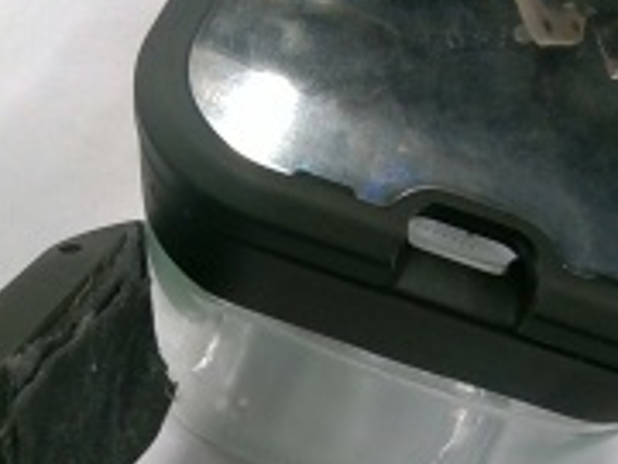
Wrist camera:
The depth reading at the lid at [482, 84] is 8.6 centimeters.
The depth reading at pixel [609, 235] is 7.7 centimeters.
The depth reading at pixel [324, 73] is 8.3 centimeters.
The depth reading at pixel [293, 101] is 8.0 centimeters.
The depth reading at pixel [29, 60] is 18.3 centimeters.
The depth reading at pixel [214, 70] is 8.1 centimeters.
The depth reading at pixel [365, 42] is 8.7 centimeters.
